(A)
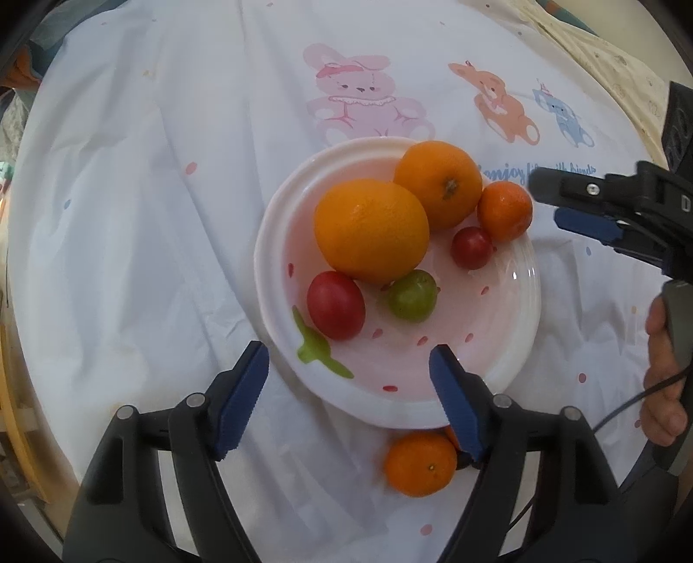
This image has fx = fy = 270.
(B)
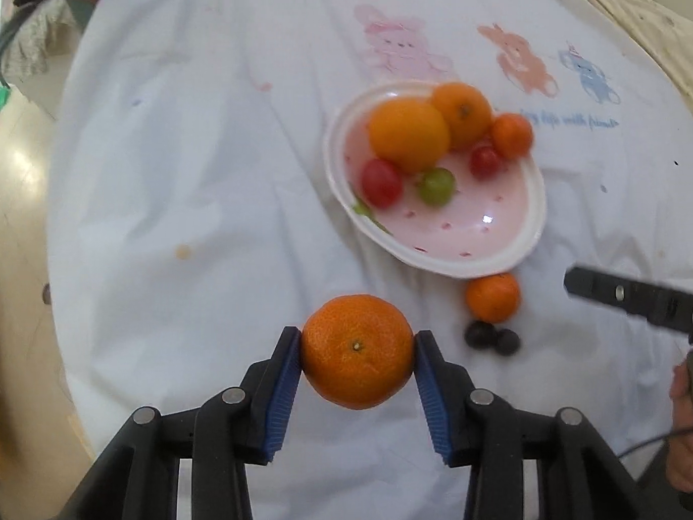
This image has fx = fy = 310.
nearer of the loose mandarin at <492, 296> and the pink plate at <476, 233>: the loose mandarin
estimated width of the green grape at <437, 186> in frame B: 2.9 cm
